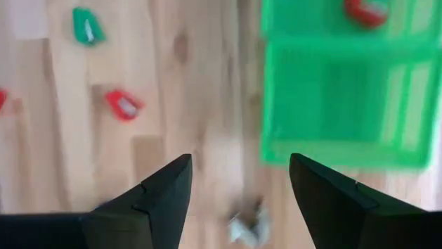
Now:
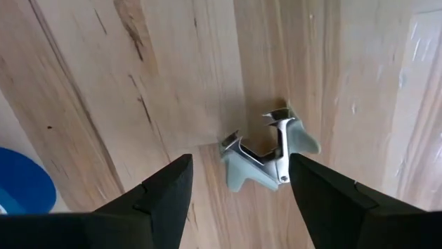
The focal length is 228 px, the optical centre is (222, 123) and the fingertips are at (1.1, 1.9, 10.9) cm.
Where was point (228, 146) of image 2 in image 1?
[233, 219]
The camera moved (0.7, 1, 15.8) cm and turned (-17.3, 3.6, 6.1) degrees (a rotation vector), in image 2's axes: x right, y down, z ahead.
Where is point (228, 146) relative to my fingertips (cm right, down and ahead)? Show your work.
In image 1: (233, 219)
Lens distortion: small
Corrected for the turn = (233, 219) rotated by (17.3, -3.6, -6.1) degrees = (224, 144)
Parallax in x = 224 - 228 = -4 px, too small to triangulate
Depth ≈ 13.2 cm
Right of the camera = (x - centre x) × depth / focal length = (228 - 222) × 13.2 / 228 = 0.3 cm
Down from the camera = (y - centre y) × depth / focal length = (146 - 123) × 13.2 / 228 = 1.3 cm
Offset = (right, down, depth) - fingertips = (0.3, 1.3, 13.2) - (1.1, 1.9, 10.9) = (-0.8, -0.6, 2.3) cm
Between the fingers? no
